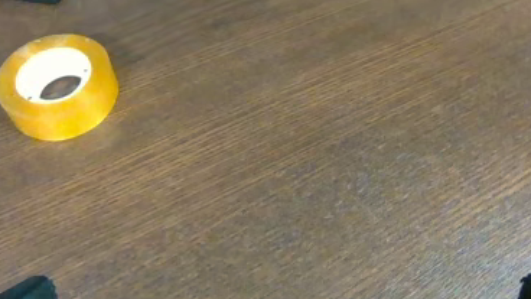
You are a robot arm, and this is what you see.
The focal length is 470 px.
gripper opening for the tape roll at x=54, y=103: 2.1 inches
